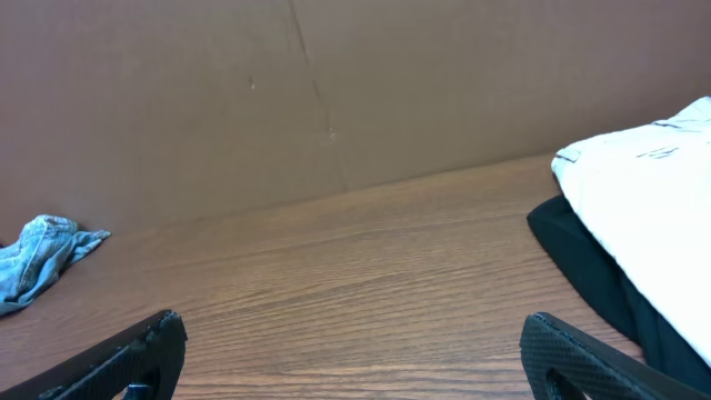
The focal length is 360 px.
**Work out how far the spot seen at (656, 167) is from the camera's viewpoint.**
approx. 15.3 inches

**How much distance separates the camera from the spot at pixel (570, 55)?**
approx. 20.3 inches

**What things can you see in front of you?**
I can see a blue denim-like cloth, a white cloth, a dark cloth, a wood-grain surface, a plain brownish upright surface behind it, and my two dark gripper jaws.

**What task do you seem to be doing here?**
I seem to be handling or sorting pieces of cloth or clothing on a wooden surface.

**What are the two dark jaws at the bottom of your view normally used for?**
They are normally used for gripping and picking up objects.

